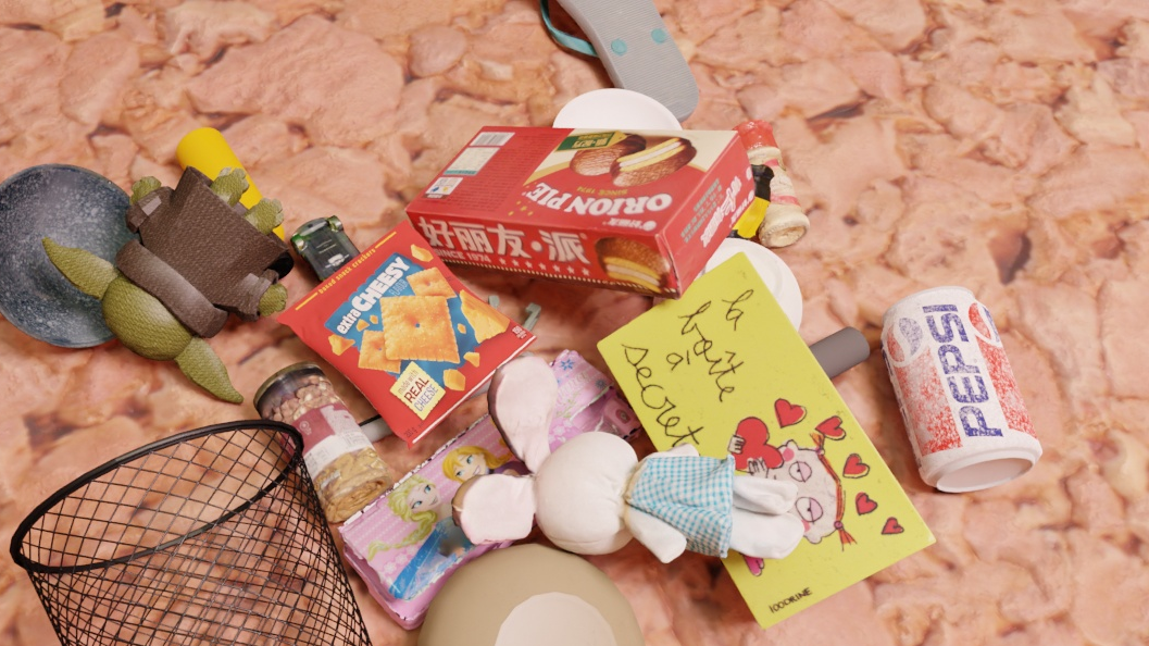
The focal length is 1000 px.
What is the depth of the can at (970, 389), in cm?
72.6
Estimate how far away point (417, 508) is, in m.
0.672
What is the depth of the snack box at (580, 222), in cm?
73.5
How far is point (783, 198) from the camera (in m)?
0.808
